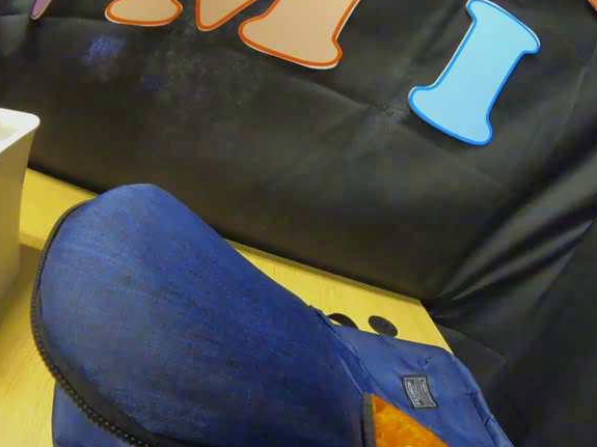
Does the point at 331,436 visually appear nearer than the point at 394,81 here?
Yes

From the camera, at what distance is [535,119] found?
47.2 centimetres

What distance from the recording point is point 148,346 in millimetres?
86

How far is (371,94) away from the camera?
450mm

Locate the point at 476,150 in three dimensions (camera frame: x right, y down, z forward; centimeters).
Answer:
(29.2, -14.8, 49.3)

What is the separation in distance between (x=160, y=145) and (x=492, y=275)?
2.226 feet

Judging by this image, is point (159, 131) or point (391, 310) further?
point (391, 310)

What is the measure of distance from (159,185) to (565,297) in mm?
910

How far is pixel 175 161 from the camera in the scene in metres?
0.479

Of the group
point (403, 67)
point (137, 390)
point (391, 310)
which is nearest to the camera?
point (137, 390)

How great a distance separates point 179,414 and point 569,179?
768 mm

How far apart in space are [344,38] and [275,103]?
0.147 metres

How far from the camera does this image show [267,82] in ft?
1.422

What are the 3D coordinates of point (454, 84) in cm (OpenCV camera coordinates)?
(23.3, -26.1, 44.5)

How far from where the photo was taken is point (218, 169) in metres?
0.489

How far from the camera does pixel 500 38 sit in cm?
40.9

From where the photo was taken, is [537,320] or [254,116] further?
[537,320]

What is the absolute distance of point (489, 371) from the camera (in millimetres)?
684

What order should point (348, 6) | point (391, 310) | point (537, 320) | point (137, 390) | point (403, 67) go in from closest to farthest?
1. point (137, 390)
2. point (348, 6)
3. point (403, 67)
4. point (391, 310)
5. point (537, 320)

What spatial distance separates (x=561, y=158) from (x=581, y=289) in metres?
0.375

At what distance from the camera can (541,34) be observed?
0.401 metres

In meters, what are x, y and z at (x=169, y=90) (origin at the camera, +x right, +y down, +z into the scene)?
(-0.195, -0.221, 0.425)

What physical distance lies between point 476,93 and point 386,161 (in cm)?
20.5
